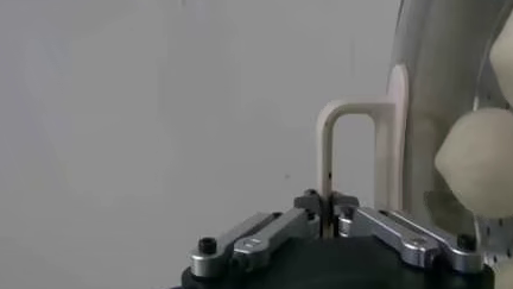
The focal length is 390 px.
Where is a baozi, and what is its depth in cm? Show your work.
Position in the image: (483, 158)
Edge pixels: (483, 110), (483, 215)
Span in pixels = 215 − 110 = 105 px
Physical span ≈ 7.3 cm
Distance from the camera = focal length × physical span ÷ span in pixels = 390 × 7.3 ÷ 105 = 27.1 cm
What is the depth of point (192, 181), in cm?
53.4
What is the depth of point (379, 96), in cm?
51.4
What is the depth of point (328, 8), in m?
0.503
